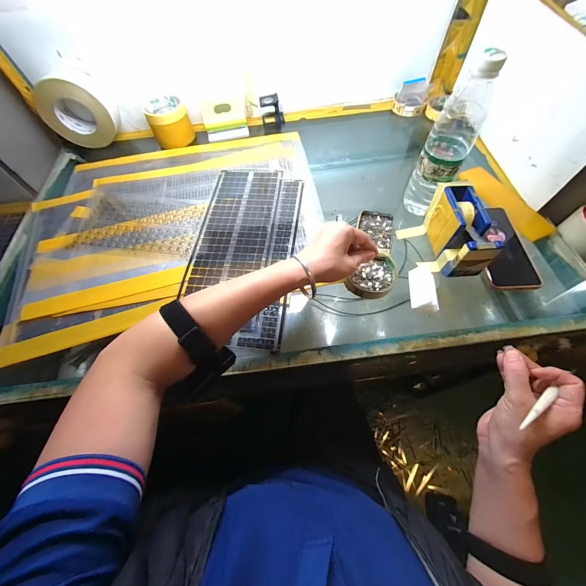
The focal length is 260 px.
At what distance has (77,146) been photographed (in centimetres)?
65.6

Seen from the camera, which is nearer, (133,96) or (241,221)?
(241,221)

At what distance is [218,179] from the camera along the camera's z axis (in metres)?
0.57

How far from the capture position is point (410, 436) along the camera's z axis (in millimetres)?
1021

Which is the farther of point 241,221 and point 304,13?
point 304,13

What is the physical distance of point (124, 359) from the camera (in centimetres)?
23.0

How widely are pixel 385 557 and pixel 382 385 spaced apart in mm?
971

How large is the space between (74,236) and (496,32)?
0.92m

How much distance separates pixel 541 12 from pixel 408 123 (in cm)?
26.9

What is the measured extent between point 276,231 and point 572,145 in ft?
1.58

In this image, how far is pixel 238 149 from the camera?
2.058 ft

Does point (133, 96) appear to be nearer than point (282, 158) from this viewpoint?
No

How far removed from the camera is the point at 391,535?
0.22 m

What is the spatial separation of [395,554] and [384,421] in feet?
3.10

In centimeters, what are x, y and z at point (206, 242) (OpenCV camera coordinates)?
(-15.6, -9.2, 47.9)

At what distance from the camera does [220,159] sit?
617 millimetres

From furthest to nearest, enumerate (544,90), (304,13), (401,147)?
(401,147) > (304,13) > (544,90)

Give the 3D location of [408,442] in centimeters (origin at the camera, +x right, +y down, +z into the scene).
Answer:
(44.2, 57.5, 101.3)

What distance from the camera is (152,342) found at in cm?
23.8

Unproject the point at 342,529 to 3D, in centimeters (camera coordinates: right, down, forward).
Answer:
(4.1, 19.5, 21.7)

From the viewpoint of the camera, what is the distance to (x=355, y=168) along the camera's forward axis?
832mm

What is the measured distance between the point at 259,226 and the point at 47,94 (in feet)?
1.80

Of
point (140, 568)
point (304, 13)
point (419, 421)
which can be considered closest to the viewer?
point (140, 568)
